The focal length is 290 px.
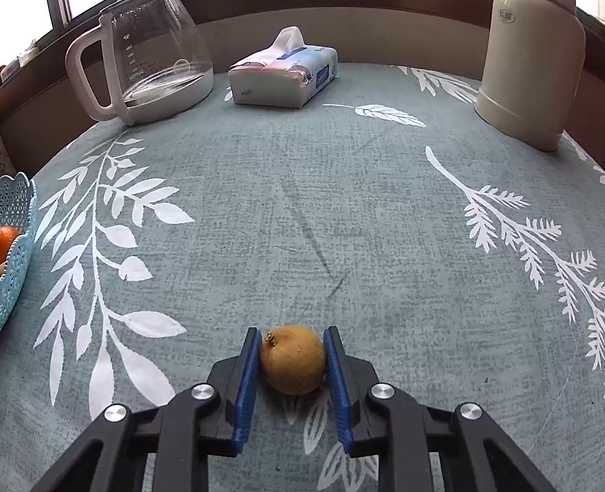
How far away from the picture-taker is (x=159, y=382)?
0.382 feet

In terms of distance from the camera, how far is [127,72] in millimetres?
290

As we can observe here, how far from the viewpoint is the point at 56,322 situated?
5.42 inches

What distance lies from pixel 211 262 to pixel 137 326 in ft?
0.185

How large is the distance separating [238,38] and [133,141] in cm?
32.9

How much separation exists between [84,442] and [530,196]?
0.295 m

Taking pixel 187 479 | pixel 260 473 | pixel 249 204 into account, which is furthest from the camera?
pixel 249 204

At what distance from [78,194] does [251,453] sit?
0.278 metres

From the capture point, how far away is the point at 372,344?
12.5 centimetres

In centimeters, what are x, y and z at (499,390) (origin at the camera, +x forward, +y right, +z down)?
(10.1, 9.2, 6.5)

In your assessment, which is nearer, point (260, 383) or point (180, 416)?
point (180, 416)

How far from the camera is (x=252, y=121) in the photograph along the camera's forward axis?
270mm

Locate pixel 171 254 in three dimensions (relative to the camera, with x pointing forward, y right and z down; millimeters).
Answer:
(169, -81, 4)

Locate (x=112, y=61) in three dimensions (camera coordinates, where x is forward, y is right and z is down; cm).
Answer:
(25.9, -23.7, -24.0)

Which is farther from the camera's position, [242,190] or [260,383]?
[242,190]

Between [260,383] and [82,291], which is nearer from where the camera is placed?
[260,383]

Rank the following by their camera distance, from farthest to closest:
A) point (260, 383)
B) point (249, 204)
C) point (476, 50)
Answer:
point (476, 50)
point (249, 204)
point (260, 383)

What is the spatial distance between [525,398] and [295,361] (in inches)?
4.45

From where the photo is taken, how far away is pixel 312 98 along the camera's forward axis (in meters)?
0.316

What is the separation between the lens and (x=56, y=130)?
1.834 feet

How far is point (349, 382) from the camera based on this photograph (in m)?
0.083

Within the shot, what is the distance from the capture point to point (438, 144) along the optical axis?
22.7 cm

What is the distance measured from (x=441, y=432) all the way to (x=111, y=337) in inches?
6.31
